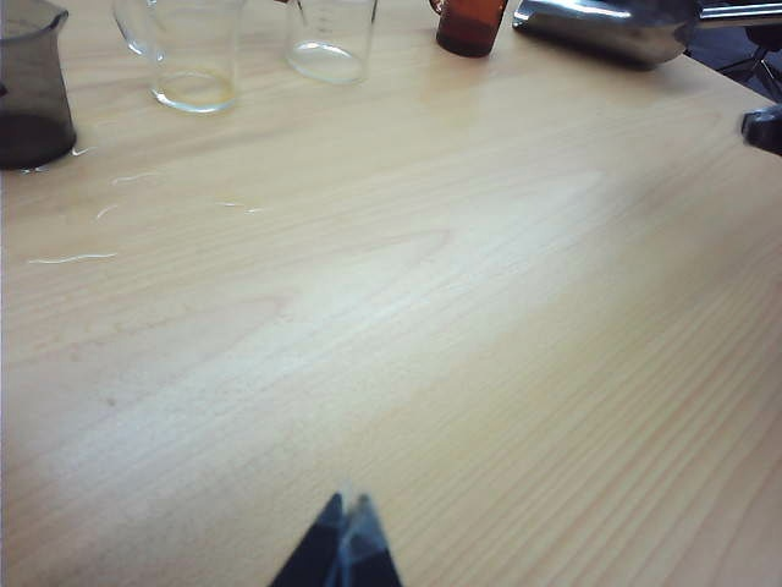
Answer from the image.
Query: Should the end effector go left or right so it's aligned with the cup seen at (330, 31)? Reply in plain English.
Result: The side of the gripper that the cup seen at (330, 31) is on is the left.
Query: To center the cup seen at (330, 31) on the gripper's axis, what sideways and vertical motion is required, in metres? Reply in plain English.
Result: Aligning the claw with the cup seen at (330, 31) in the gripper's frame takes 0.047 m to the left and 0.050 m up.
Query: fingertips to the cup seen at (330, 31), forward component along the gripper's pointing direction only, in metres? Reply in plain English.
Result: The fingertips would come level with the cup seen at (330, 31) after a forward move of 0.390 m.
